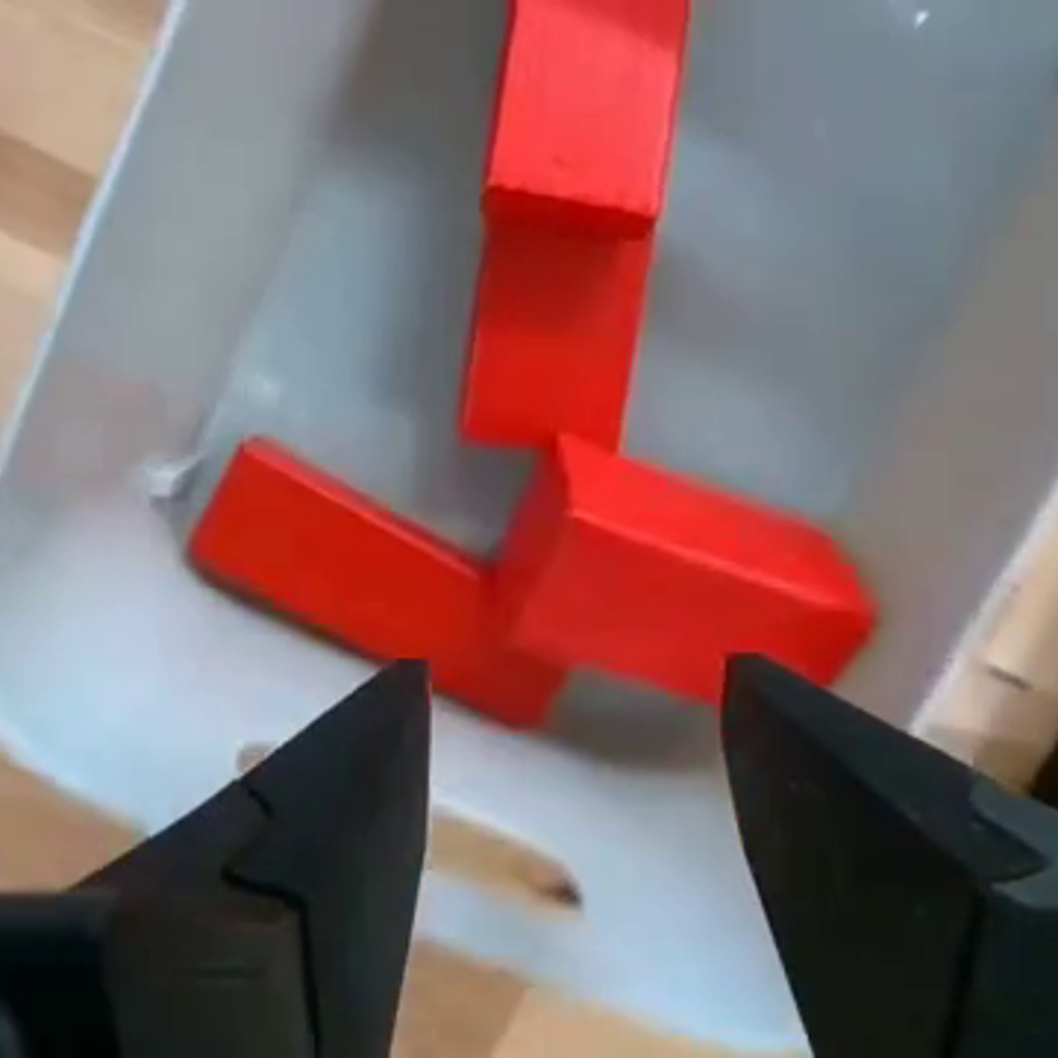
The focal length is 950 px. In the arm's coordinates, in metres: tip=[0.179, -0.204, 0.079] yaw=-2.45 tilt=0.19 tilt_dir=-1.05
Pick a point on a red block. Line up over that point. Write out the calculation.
Red block: at (665, 577)
Going straight down, the gripper lands at: (546, 583)
Error right in the picture ≈ 0.020 m
Error up in the picture ≈ 0.001 m
Picture right, in the arm's axes = (cos(yaw), sin(yaw)) = (cos(-2.45), sin(-2.45)) = (-0.770, -0.638)
Picture up, in the arm's axes = (-sin(yaw), cos(yaw)) = (0.638, -0.770)
Move = error right × picture right + error up × picture up = 0.020 × (-0.770, -0.638) + 0.001 × (0.638, -0.770) = (-0.015, -0.014) m
Goal = tip + move = (0.179, -0.204) + (-0.015, -0.014) = (0.164, -0.218) m
Distance to move = √((-0.015)² + (-0.014)²) = 0.021 m
Lined up already (within 0.02 m)? 0.021 ≥ 0.02, so no
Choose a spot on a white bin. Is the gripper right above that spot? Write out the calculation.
White bin: at (959, 160)
Going straight down, the gripper lands at: (546, 583)
Error right in the picture ≈ 0.084 m
Error up in the picture ≈ 0.078 m
Picture right, in the arm's axes = (cos(yaw), sin(yaw)) = (cos(-2.45), sin(-2.45)) = (-0.770, -0.638)
Picture up, in the arm's axes = (-sin(yaw), cos(yaw)) = (0.638, -0.770)
Move = error right × picture right + error up × picture up = 0.084 × (-0.770, -0.638) + 0.078 × (0.638, -0.770) = (-0.015, -0.114) m
Goal = tip + move = (0.179, -0.204) + (-0.015, -0.114) = (0.164, -0.318) m
Distance to move = √((-0.015)² + (-0.114)²) = 0.115 m
Lined up (within 0.02 m)? 0.115 ≥ 0.02, so no
